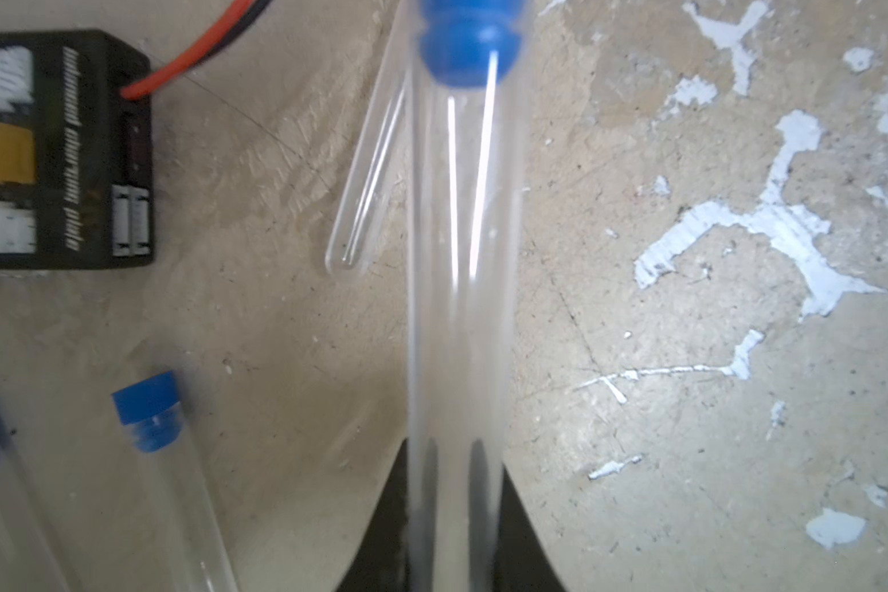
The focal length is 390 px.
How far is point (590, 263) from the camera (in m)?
0.125
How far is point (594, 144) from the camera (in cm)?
12.4
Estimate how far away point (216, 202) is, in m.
0.130
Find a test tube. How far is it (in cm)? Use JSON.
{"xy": [148, 402], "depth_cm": 11.9}
